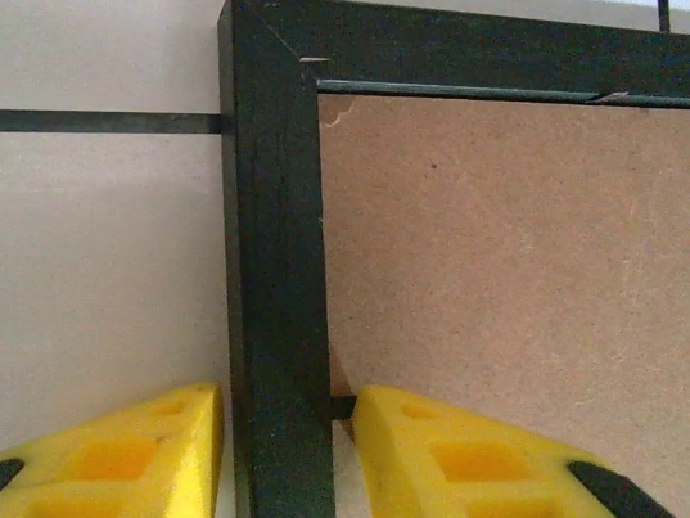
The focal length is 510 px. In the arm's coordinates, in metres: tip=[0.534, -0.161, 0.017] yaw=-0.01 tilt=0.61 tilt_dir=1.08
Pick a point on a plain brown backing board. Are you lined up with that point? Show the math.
Plain brown backing board: pixel (513, 242)
Going straight down, the gripper lands at: (294, 407)
Offset right in the image: about 0.053 m
Offset up in the image: about 0.031 m
Image right, in the arm's axes = (cos(yaw), sin(yaw)) = (cos(-0.01), sin(-0.01)) = (1.000, -0.010)
Image up, in the arm's axes = (-sin(yaw), cos(yaw)) = (0.010, 1.000)
Move = offset right * image right + offset up * image up = 0.053 * (1.000, -0.010) + 0.031 * (0.010, 1.000) = (0.053, 0.030) m
New position = tip + move = (0.534, -0.161) + (0.053, 0.030) = (0.587, -0.131) m
Distance to move = sqrt(0.053^2 + 0.030^2) = 0.061 m
Lined up (within 0.02 m)? 0.061 >= 0.02, so no
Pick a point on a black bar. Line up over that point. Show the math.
Black bar: pixel (148, 120)
Going straight down, the gripper lands at: (294, 407)
Offset right in the image: about -0.027 m
Offset up in the image: about 0.054 m
Image right, in the arm's axes = (cos(yaw), sin(yaw)) = (cos(-0.01), sin(-0.01)) = (1.000, -0.010)
Image up, in the arm's axes = (-sin(yaw), cos(yaw)) = (0.010, 1.000)
Move = offset right * image right + offset up * image up = -0.027 * (1.000, -0.010) + 0.054 * (0.010, 1.000) = (-0.026, 0.054) m
New position = tip + move = (0.534, -0.161) + (-0.026, 0.054) = (0.508, -0.107) m
Distance to move = sqrt((-0.026)^2 + 0.054^2) = 0.060 m
Lined up to begin with (within 0.02 m)? 0.060 >= 0.02, so no
